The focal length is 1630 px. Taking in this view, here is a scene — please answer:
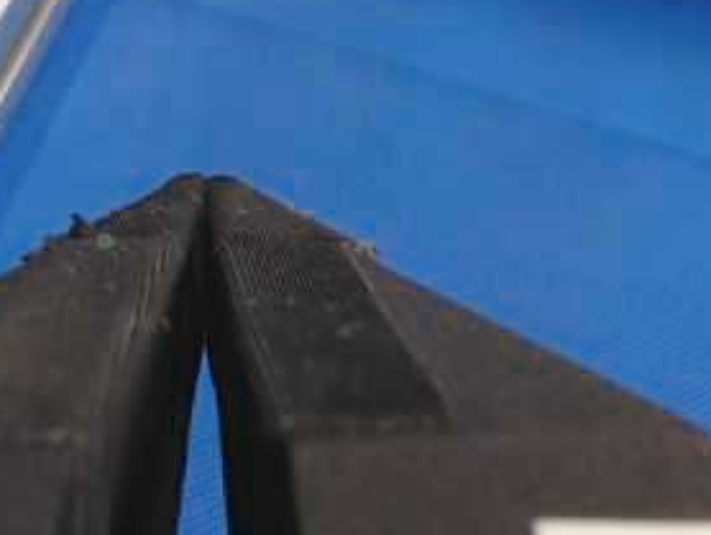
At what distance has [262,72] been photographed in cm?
30.9

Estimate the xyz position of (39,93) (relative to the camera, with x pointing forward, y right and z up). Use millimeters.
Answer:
(299, -59, 32)

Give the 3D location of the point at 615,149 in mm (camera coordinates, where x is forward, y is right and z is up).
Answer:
(309, 48, 22)

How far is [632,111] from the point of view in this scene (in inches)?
12.41

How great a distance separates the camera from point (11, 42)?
0.286 metres

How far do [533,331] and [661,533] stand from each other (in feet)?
0.700

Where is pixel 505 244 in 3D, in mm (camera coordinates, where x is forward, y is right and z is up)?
(292, 26, 4)

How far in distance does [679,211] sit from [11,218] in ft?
0.394

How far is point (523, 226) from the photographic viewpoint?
295mm

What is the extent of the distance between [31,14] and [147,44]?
2.3 centimetres

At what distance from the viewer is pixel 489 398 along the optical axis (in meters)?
0.084

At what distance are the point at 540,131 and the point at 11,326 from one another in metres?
0.222

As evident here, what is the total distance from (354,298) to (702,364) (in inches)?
7.37

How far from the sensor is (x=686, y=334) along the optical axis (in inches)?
11.27

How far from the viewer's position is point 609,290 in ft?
0.949

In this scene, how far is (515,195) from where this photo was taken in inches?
11.77

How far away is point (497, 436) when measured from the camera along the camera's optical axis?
0.076 m

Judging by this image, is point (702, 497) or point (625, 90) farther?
point (625, 90)
